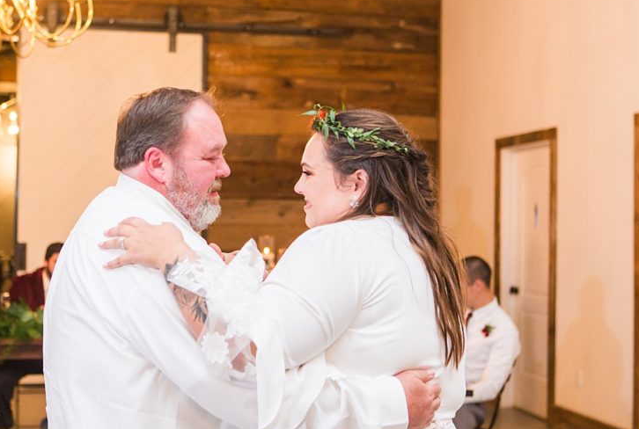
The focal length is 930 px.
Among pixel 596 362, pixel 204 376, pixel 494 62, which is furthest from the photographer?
pixel 494 62

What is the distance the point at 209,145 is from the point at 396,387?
0.70 meters

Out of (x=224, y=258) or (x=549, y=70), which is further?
(x=549, y=70)

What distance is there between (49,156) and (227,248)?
1933mm

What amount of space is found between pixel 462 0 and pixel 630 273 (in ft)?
12.7

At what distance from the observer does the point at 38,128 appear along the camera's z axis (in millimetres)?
8824

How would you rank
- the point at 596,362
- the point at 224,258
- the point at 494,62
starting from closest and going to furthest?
the point at 224,258
the point at 596,362
the point at 494,62

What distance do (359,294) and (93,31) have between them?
25.2 feet

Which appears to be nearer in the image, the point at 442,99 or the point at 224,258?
the point at 224,258

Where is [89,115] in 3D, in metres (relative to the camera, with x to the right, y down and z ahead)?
(-2.22, -0.96, 8.90)

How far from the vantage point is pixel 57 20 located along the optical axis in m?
8.71

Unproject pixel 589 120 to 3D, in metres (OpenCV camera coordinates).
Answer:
(2.01, -0.70, 7.02)

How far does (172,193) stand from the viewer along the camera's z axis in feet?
6.96

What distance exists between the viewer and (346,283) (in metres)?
1.76

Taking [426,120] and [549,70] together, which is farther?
[426,120]

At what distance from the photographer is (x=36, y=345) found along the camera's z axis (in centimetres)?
562

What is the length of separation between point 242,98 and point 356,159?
741 cm

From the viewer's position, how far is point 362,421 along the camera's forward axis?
1.82 metres

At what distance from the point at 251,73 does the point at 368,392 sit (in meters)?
7.70

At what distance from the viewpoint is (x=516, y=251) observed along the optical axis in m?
8.35

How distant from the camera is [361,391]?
5.97ft

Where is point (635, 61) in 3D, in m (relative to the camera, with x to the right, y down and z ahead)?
(2.15, -1.04, 6.41)

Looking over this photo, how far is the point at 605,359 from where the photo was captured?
264 inches
